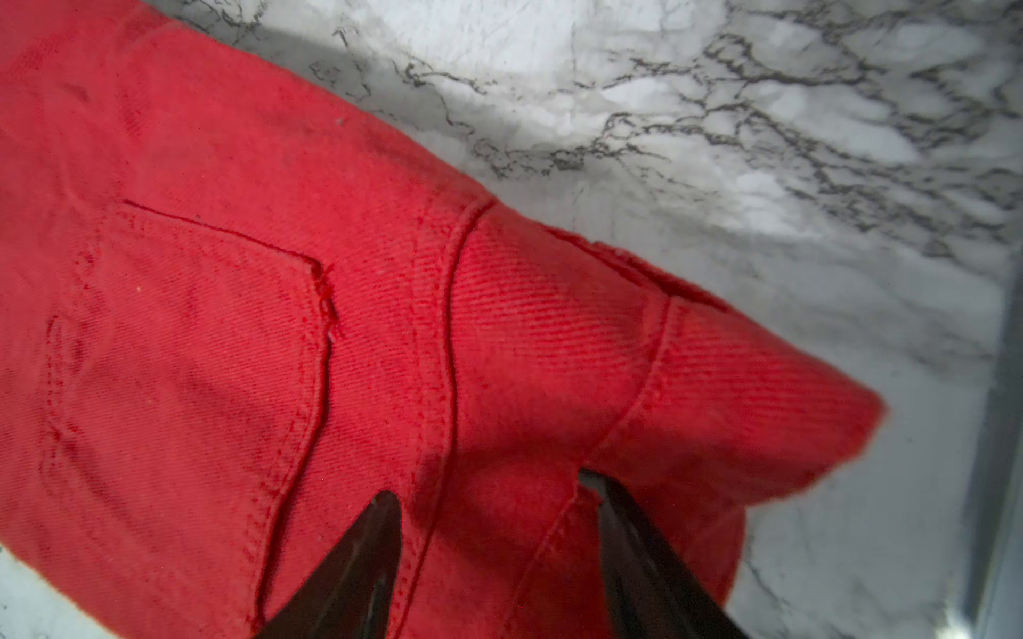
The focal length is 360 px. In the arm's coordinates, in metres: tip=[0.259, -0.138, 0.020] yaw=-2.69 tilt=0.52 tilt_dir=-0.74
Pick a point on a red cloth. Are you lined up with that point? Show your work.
Red cloth: pixel (293, 329)
Going straight down, the gripper lands at: (501, 514)
Error right in the picture ≈ -0.060 m
Error up in the picture ≈ 0.045 m
Picture right, in the arm's axes = (cos(yaw), sin(yaw)) = (cos(-2.69), sin(-2.69)) = (-0.900, -0.436)
Picture up, in the arm's axes = (-sin(yaw), cos(yaw)) = (0.436, -0.900)
Move = error right × picture right + error up × picture up = -0.060 × (-0.900, -0.436) + 0.045 × (0.436, -0.900) = (0.074, -0.014) m
Target = tip + move = (0.259, -0.138) + (0.074, -0.014) = (0.333, -0.152) m
Distance to move = √(0.074² + (-0.014)²) = 0.075 m
Lined up (within 0.02 m)? 0.075 ≥ 0.02, so no
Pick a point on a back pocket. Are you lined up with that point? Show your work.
Back pocket: pixel (186, 362)
Going straight down, the gripper lands at: (501, 514)
Error right in the picture ≈ -0.104 m
Error up in the picture ≈ 0.034 m
Picture right, in the arm's axes = (cos(yaw), sin(yaw)) = (cos(-2.69), sin(-2.69)) = (-0.900, -0.436)
Picture up, in the arm's axes = (-sin(yaw), cos(yaw)) = (0.436, -0.900)
Move = error right × picture right + error up × picture up = -0.104 × (-0.900, -0.436) + 0.034 × (0.436, -0.900) = (0.108, 0.015) m
Target = tip + move = (0.259, -0.138) + (0.108, 0.015) = (0.367, -0.123) m
Distance to move = √(0.108² + 0.015²) = 0.109 m
Lined up (within 0.02 m)? 0.109 ≥ 0.02, so no
